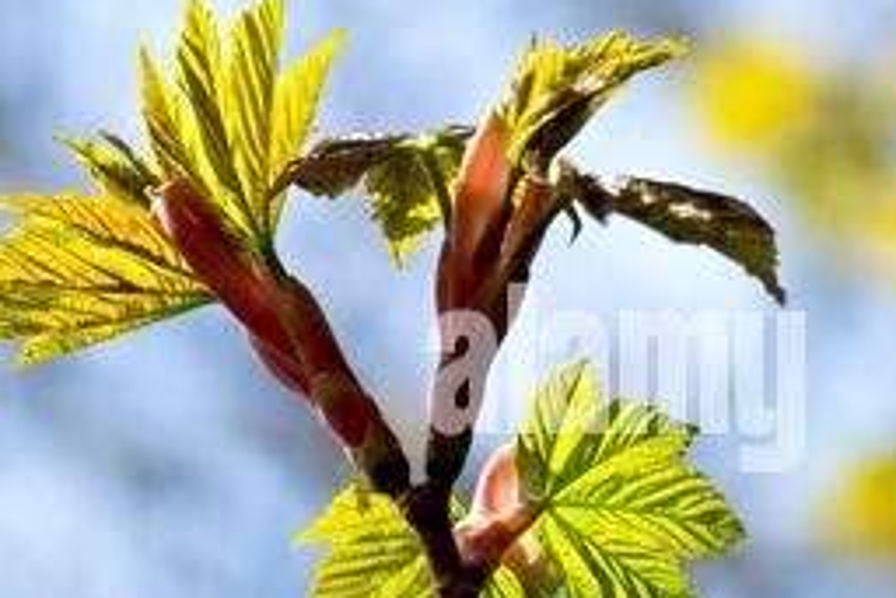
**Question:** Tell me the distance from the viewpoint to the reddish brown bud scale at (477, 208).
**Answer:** The reddish brown bud scale at (477, 208) sits about 17.3 in away.

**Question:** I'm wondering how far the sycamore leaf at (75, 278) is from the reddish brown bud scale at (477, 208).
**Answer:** They're about 2.3 in apart.

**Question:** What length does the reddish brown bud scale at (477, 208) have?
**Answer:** 1.0 in.

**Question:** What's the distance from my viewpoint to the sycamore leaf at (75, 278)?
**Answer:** Approximately 18.3 in.

